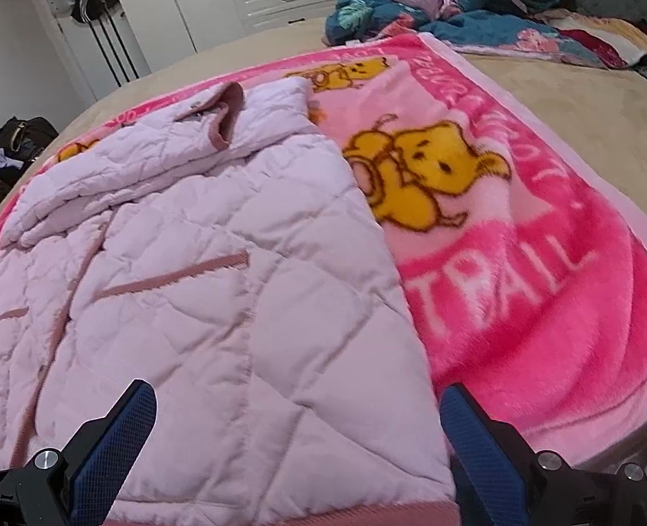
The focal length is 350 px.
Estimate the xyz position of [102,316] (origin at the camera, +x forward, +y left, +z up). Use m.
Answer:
(0.227, 0.167, -0.038)

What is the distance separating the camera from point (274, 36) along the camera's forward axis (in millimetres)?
1261

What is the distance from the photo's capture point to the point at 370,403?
0.428ft

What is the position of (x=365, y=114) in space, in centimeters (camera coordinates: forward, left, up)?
(43.2, -5.8, 19.5)

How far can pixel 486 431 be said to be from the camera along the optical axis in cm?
7.8

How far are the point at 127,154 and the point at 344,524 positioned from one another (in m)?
0.440

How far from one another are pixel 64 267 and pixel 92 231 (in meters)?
0.061

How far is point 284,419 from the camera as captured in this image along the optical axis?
0.460 feet

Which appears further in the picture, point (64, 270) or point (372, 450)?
point (64, 270)

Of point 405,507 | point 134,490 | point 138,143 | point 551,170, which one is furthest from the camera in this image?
point 138,143

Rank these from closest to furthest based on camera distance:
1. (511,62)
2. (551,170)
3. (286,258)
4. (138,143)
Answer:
(286,258)
(551,170)
(138,143)
(511,62)

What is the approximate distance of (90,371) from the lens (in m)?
0.189

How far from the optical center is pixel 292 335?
17.3cm

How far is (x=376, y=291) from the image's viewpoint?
0.602 feet

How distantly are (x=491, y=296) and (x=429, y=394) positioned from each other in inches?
3.59

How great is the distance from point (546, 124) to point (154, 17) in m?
2.786

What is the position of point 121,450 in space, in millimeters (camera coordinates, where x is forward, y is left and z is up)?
(75, 55, -51)

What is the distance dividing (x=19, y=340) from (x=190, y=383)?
8.74 inches

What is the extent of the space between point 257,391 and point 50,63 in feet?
12.440

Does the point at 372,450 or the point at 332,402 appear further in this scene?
the point at 332,402

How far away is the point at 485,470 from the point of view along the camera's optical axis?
0.242ft

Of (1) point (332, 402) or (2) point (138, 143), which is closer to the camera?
(1) point (332, 402)

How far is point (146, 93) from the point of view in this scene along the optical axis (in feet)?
3.503
